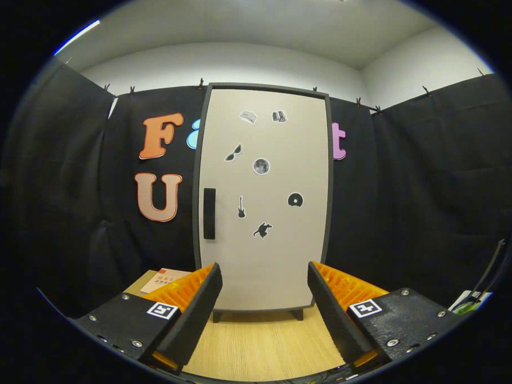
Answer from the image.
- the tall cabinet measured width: 35.9 centimeters
